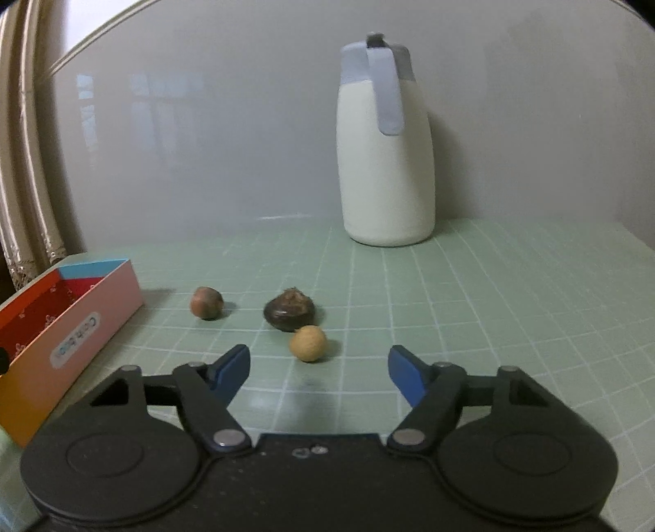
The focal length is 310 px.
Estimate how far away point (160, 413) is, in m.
0.162
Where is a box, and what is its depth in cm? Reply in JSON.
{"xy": [73, 309], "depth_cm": 20.7}
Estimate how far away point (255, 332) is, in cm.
25.1
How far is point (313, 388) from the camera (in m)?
0.188
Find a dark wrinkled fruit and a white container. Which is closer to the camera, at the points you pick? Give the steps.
Dark wrinkled fruit: pixel (292, 311), depth ≈ 23.8 cm
White container: pixel (385, 157), depth ≈ 32.3 cm
Comparison: 23.8 < 32.3
Closer to the camera: dark wrinkled fruit
